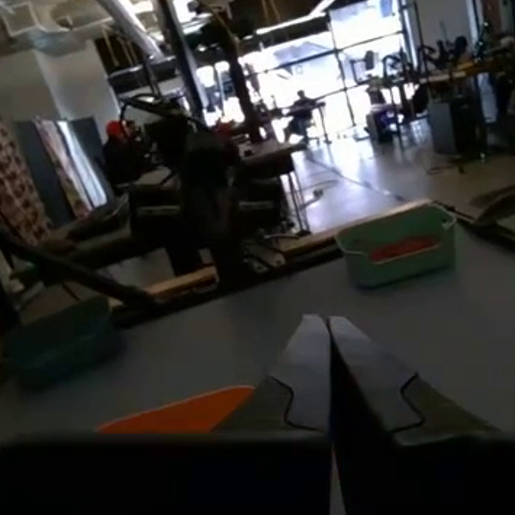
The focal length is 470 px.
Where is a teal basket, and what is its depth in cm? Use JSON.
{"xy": [398, 247], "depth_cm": 68.3}
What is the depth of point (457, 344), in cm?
46.3
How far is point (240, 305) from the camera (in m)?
0.703
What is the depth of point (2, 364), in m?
0.650
